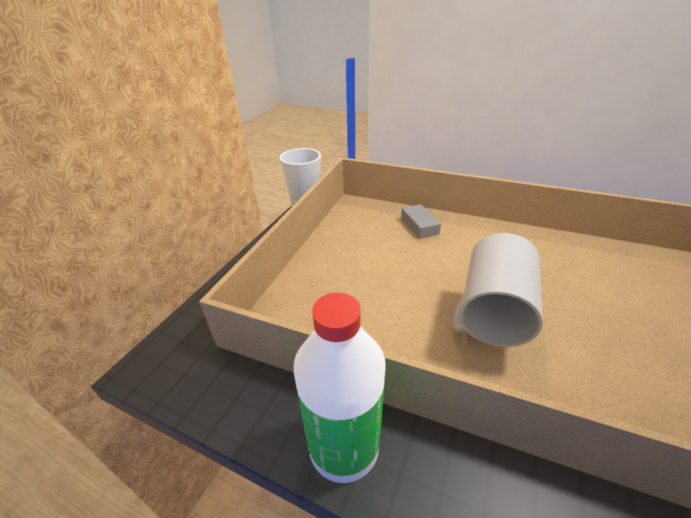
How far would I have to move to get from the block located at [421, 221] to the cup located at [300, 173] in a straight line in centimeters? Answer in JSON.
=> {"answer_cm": 21.2}
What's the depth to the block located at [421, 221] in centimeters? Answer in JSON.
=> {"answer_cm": 58.1}
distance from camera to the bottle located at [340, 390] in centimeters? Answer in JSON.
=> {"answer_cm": 22.8}
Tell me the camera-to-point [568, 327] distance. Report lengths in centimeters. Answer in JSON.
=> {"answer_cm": 43.1}
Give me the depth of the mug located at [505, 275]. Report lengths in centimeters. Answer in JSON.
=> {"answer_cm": 35.4}
